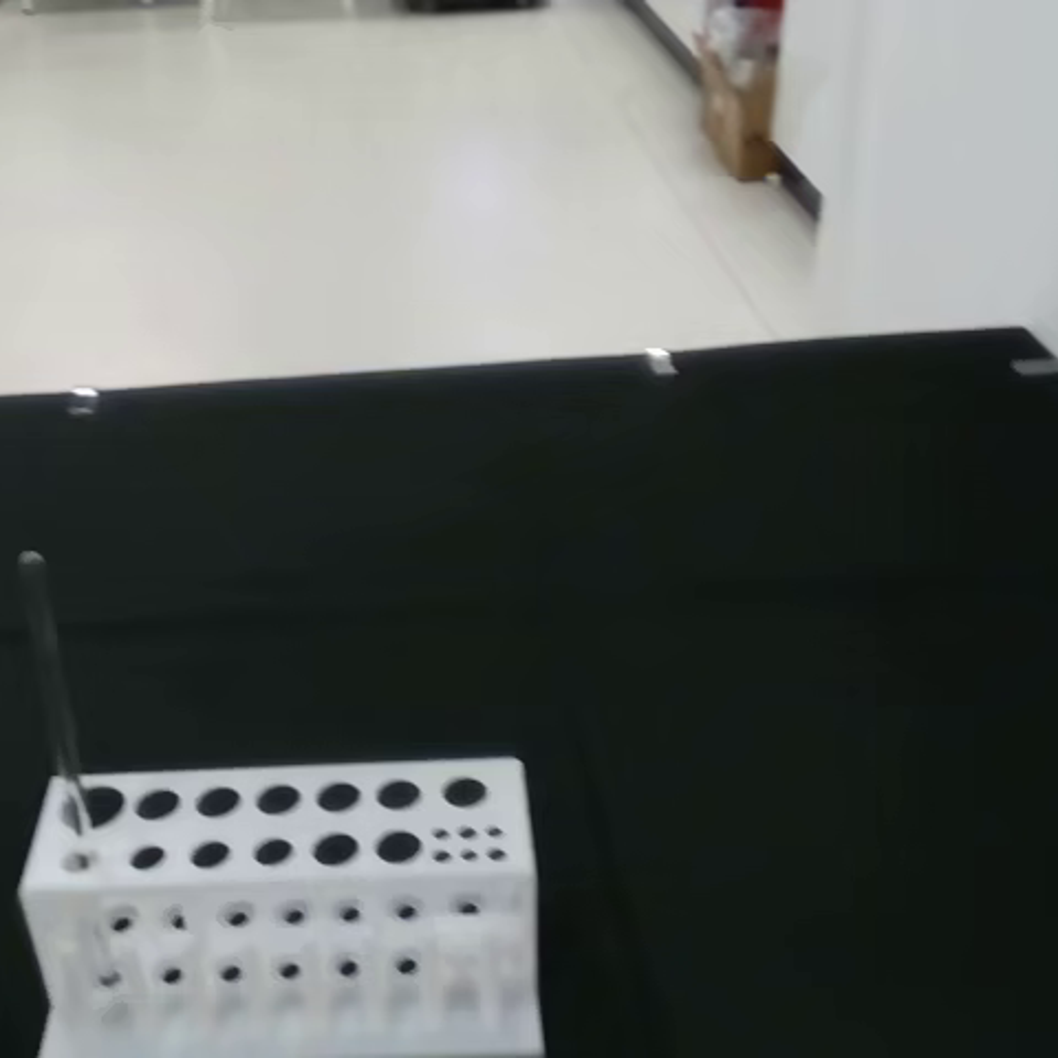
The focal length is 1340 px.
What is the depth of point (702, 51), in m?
3.939
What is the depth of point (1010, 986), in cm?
64.6
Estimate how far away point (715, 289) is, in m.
3.112
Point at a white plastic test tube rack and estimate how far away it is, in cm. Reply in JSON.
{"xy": [289, 909], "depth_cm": 64.7}
